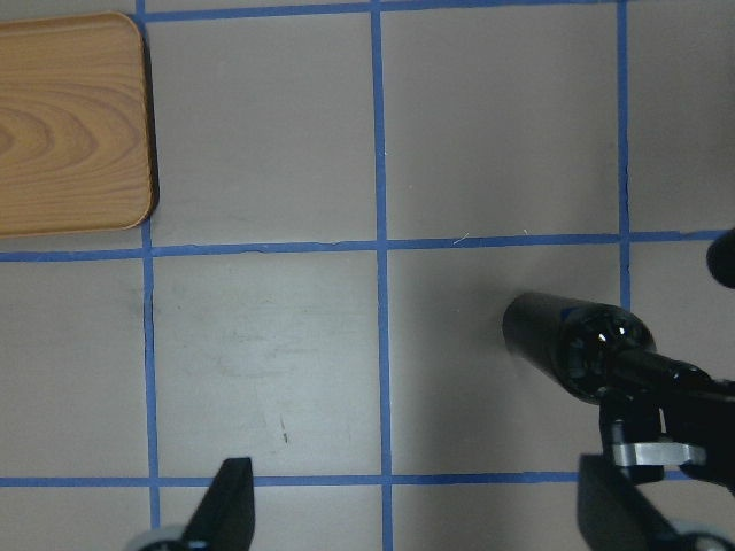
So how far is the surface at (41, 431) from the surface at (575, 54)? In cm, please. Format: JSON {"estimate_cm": 66.8}
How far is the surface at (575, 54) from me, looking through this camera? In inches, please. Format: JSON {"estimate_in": 20.7}
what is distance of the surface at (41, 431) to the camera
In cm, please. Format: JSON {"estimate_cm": 55.3}
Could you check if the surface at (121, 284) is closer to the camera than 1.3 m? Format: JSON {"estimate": true}
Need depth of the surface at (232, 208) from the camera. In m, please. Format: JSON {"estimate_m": 0.541}
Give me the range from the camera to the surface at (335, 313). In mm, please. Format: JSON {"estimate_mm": 539}
